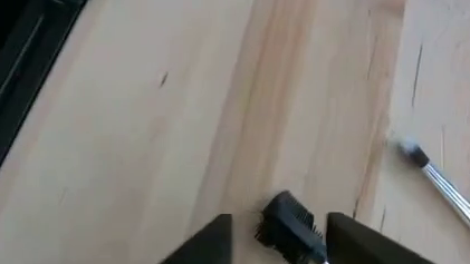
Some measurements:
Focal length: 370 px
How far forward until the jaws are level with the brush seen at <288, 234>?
About 2.3 cm
